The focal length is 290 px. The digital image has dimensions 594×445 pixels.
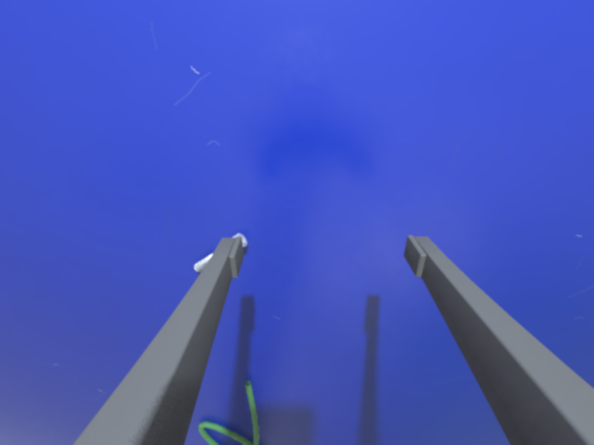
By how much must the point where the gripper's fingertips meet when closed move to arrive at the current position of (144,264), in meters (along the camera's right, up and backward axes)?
(-0.112, -0.018, -0.070)

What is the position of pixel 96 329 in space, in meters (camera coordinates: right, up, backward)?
(-0.153, -0.081, -0.218)

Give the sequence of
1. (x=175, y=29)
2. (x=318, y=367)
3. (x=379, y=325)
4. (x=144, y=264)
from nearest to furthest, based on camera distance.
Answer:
(x=175, y=29), (x=144, y=264), (x=379, y=325), (x=318, y=367)

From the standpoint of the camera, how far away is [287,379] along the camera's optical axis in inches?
9.56

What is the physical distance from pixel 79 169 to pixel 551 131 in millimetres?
256

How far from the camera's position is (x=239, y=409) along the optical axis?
0.864 feet

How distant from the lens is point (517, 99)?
0.466 feet

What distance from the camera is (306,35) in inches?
5.15

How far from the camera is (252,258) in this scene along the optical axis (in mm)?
187

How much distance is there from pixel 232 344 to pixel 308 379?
0.073 meters

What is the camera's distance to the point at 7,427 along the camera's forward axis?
11.05 inches

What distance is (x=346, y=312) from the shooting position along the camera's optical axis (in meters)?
0.208

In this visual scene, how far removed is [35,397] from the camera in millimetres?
258

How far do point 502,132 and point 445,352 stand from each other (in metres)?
0.168

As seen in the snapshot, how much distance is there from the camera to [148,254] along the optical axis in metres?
0.186

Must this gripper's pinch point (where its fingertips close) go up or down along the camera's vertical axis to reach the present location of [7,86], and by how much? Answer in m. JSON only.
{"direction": "up", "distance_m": 0.078}

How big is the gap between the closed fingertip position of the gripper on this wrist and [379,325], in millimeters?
126

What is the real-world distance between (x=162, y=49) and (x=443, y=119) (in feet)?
0.465

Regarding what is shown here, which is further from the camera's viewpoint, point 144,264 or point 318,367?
point 318,367

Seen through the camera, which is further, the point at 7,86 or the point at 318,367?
the point at 318,367

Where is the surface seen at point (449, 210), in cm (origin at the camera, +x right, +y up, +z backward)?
(9.0, 0.7, -17.0)

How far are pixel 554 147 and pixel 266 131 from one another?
154 millimetres

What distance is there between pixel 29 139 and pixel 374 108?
7.24 inches

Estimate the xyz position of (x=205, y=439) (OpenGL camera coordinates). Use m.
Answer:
(-0.090, -0.212, -0.278)

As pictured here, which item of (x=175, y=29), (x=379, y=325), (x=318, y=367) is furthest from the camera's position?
(x=318, y=367)

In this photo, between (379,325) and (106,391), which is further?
(106,391)

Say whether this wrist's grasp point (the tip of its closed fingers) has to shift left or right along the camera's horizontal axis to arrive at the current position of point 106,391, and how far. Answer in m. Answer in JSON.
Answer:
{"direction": "left", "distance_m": 0.179}
